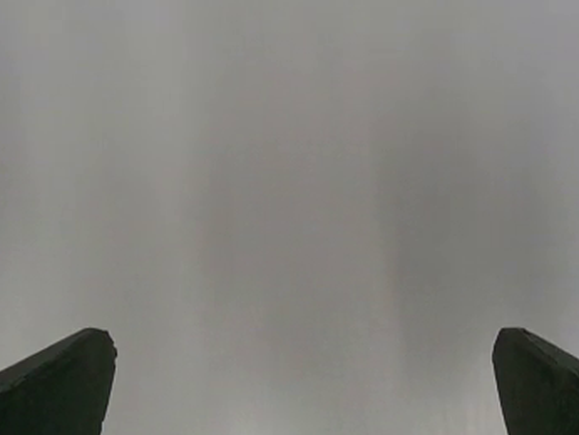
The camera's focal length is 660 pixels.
Q1. How far are point (91, 291) and point (343, 214) from each other, in meters?
A1. 0.146 metres

Q2. Any idea how far point (69, 243) is from point (221, 345), in meters?
A2. 0.108 metres

Q3. distance from camera to point (221, 345), in meters?
A3. 0.312 metres

